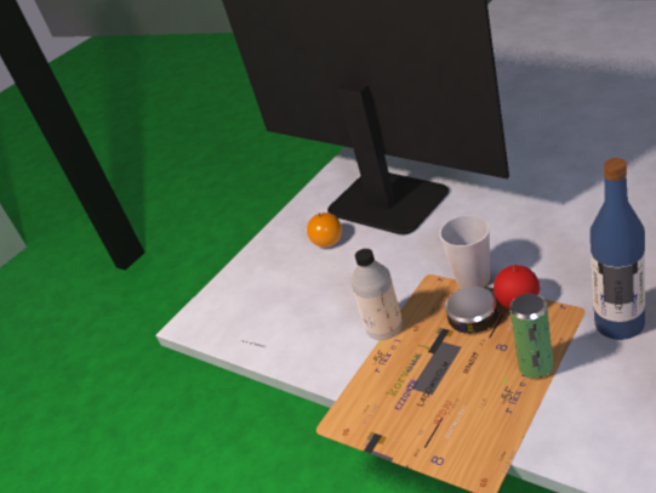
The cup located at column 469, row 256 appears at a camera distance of 1.3m.
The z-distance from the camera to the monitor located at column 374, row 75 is 1.4m.
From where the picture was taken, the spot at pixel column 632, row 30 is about 1.9m away.
